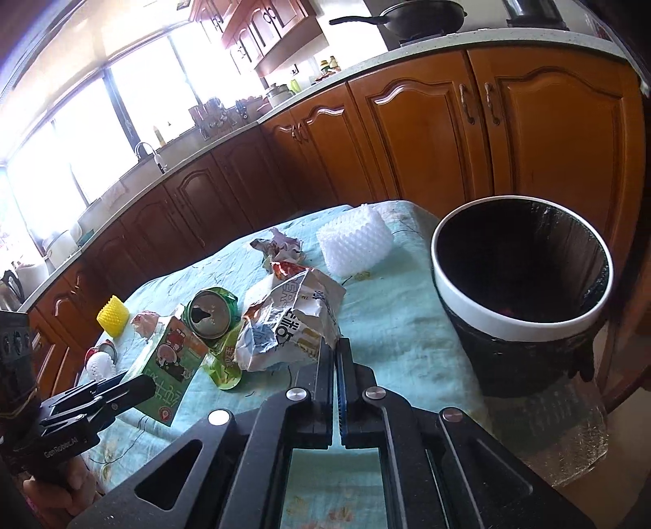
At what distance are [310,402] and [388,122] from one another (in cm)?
85.9

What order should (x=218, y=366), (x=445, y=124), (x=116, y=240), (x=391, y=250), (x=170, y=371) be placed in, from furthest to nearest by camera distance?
(x=116, y=240) > (x=445, y=124) > (x=391, y=250) > (x=218, y=366) > (x=170, y=371)

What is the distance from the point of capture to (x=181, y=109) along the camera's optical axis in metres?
1.441

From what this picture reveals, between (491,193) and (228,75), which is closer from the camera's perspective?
(491,193)

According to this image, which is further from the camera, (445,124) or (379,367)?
(445,124)

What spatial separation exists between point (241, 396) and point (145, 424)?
0.169 meters

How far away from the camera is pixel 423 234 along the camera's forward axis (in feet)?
1.049

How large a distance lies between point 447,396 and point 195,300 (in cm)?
26.1

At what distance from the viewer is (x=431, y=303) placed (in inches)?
8.19

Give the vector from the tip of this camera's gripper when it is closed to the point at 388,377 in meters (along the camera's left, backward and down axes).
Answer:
(-0.043, -0.047, 0.038)

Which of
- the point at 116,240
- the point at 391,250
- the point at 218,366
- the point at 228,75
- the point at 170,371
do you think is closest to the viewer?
the point at 170,371

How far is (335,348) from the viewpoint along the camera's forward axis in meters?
0.117

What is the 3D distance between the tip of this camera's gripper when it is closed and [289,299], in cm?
3.4

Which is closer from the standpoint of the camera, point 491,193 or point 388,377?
point 388,377

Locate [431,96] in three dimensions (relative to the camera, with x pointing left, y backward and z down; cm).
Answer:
(-27.9, -51.3, -50.1)

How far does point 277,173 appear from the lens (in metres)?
1.535

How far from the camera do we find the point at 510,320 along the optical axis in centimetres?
14.2

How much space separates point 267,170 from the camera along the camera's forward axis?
58.80 inches

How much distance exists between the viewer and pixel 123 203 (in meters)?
1.364

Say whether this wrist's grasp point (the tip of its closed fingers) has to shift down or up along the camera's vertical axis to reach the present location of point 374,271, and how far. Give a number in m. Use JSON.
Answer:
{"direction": "up", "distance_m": 0.045}

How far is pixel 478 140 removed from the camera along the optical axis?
0.503 m

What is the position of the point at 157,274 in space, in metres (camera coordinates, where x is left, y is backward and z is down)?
(1.090, -1.304, -0.030)

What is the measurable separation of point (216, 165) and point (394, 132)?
1.116 metres

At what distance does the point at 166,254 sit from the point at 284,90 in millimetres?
1322

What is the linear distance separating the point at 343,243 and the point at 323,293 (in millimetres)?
133

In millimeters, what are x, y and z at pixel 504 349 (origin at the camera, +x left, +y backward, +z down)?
(-134, -154, 55)

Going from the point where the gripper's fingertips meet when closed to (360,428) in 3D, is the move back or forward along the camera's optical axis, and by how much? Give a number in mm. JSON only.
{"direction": "back", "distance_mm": 62}
